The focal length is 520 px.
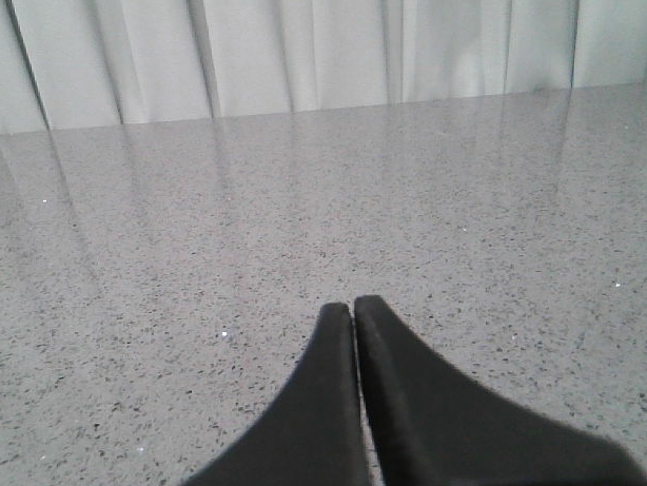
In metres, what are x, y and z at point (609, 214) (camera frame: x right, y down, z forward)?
(0.199, -0.020, 0.371)

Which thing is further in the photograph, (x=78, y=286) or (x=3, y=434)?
(x=78, y=286)

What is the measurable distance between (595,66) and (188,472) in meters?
0.723

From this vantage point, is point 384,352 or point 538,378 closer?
point 384,352

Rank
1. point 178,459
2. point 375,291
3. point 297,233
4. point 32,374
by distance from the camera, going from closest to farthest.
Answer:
point 178,459 → point 32,374 → point 375,291 → point 297,233

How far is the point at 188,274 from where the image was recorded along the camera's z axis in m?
0.339

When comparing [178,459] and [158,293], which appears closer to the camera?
[178,459]

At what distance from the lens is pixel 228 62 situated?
0.683 m

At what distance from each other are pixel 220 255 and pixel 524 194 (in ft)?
0.783

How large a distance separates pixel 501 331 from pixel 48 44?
66.4 cm

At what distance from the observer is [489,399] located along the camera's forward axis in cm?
7.2

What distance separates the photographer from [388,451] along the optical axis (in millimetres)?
83

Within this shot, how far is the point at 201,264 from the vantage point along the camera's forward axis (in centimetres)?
34.9

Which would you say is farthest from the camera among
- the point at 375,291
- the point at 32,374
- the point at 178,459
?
the point at 375,291

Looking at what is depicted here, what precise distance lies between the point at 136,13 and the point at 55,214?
13.09 inches

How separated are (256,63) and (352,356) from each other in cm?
65.6

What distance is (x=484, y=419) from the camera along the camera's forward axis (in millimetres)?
66

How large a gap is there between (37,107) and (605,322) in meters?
0.719

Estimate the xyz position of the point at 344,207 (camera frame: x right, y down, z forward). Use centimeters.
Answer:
(1.6, -2.9, 41.6)

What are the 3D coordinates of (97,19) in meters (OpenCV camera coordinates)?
(-0.290, -0.287, 0.655)

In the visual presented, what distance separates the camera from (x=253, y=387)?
0.244 metres

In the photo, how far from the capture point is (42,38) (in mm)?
655

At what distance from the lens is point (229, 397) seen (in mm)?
239
